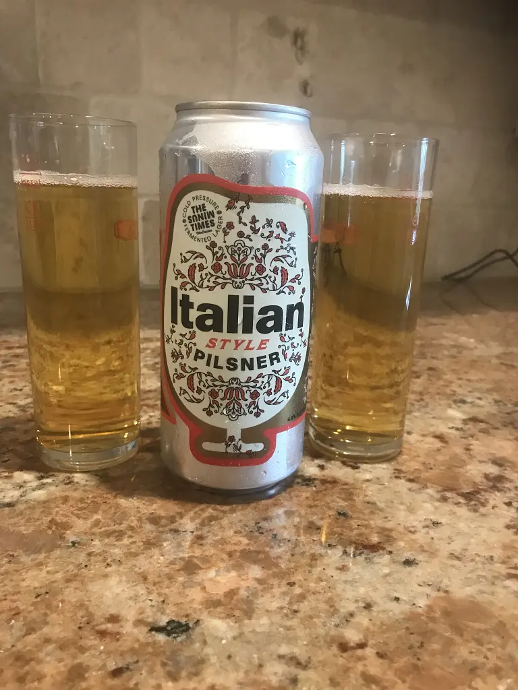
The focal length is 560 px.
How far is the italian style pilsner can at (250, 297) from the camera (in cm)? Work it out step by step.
Endpoints: (240, 103), (240, 493)
Real size ≈ 17.0 cm
Size in the image = 493 − 103 = 390 px
Depth = focal length × real size / size in the image = 560 × 17.0 / 390 = 24.4 cm
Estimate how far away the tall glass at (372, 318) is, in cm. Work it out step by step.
Endpoints: (384, 133), (347, 461)
Real size ≈ 16.3 cm
Size in the image = √((384 − 347)² + (461 − 133)²) = 330 px
Depth = focal length × real size / size in the image = 560 × 16.3 / 330 = 27.7 cm
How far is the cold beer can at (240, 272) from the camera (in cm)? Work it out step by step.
Endpoints: (240, 103), (240, 493)
Real size ≈ 17.0 cm
Size in the image = 493 − 103 = 390 px
Depth = focal length × real size / size in the image = 560 × 17.0 / 390 = 24.4 cm
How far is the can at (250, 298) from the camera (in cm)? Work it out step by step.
Endpoints: (240, 102), (240, 494)
Real size ≈ 17.1 cm
Size in the image = 494 − 102 = 392 px
Depth = focal length × real size / size in the image = 560 × 17.1 / 392 = 24.4 cm
